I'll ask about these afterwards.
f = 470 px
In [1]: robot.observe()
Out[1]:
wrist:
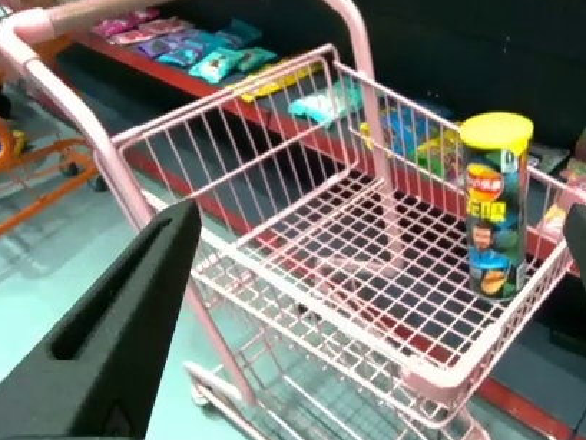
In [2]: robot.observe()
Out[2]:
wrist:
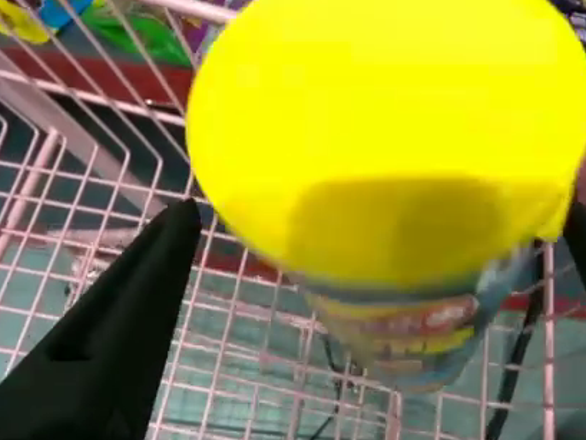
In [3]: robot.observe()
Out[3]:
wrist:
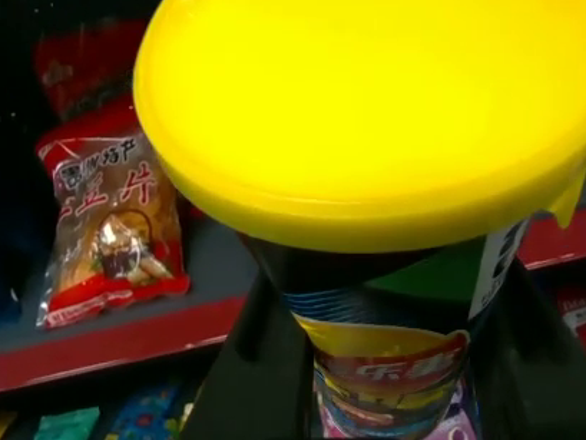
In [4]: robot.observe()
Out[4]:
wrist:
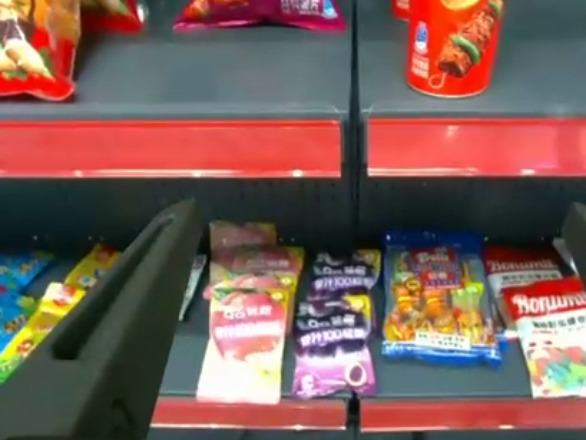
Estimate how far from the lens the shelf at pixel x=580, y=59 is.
14.5 inches
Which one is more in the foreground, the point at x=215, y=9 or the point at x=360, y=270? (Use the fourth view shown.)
the point at x=215, y=9
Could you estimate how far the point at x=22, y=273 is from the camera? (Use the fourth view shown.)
32.3 inches
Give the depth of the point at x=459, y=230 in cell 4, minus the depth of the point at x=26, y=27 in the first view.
9.8 inches
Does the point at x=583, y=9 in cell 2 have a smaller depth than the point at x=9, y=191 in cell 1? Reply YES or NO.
YES
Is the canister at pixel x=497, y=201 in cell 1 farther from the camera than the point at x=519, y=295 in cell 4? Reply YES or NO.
NO
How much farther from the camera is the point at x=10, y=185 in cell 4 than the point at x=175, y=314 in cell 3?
12.3 inches
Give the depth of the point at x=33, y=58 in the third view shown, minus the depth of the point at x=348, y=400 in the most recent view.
3.5 inches
